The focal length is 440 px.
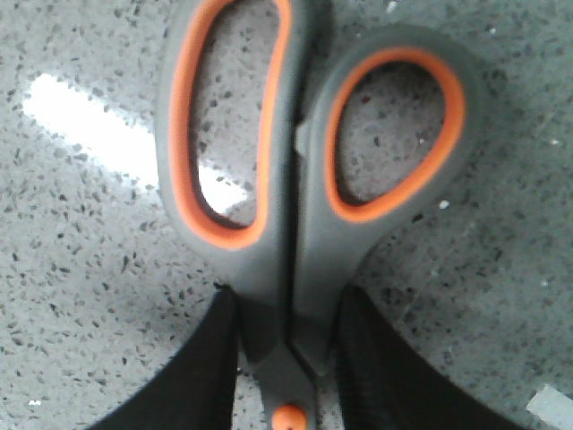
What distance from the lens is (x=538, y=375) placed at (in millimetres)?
130

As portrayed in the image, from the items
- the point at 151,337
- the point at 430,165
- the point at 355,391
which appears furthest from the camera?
the point at 151,337

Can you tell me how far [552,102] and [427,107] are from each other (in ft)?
0.105

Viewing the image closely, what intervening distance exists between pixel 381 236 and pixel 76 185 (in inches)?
3.25

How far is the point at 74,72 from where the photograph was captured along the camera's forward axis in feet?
0.370

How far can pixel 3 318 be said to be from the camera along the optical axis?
12.8 cm

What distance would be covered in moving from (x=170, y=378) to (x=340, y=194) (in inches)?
2.49

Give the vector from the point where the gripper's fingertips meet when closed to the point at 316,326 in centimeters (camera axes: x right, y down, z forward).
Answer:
(0.7, 0.1, 0.3)

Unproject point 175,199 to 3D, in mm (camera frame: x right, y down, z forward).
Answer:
(-29, -2, 110)

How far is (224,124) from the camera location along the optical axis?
0.375ft

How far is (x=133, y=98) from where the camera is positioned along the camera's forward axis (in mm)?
114

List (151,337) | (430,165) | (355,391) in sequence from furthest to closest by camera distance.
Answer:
1. (151,337)
2. (430,165)
3. (355,391)

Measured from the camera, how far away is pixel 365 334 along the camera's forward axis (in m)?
0.088

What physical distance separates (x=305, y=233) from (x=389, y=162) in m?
0.029

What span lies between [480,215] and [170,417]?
9.3 cm

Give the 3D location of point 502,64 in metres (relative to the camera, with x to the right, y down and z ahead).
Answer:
(0.053, -0.035, 0.111)

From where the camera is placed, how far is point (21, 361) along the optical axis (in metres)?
0.131

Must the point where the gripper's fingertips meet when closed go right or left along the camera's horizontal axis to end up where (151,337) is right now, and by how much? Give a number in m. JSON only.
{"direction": "left", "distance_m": 0.041}

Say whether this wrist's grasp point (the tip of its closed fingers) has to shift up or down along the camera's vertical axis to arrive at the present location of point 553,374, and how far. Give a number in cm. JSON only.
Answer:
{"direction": "down", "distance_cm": 1.8}

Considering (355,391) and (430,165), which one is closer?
(355,391)

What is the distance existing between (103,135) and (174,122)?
2.1 cm

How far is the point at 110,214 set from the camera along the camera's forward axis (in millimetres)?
121

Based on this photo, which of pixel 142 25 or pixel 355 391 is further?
pixel 142 25

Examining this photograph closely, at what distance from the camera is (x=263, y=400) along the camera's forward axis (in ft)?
0.418

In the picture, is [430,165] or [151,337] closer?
[430,165]

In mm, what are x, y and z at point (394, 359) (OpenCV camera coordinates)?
(19, 28, 80)

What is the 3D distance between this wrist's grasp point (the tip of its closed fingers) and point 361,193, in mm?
40
